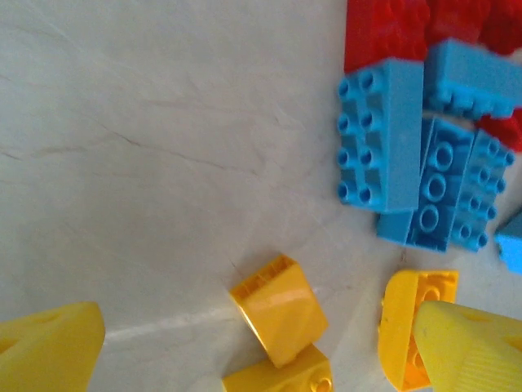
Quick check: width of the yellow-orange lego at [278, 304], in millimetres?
Roughly 31 millimetres

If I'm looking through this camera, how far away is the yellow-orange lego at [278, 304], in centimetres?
Roughly 13.8 centimetres

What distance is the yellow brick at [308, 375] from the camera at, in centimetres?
Roughly 14.3 centimetres

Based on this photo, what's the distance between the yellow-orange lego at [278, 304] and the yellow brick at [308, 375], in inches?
Roughly 1.5 inches

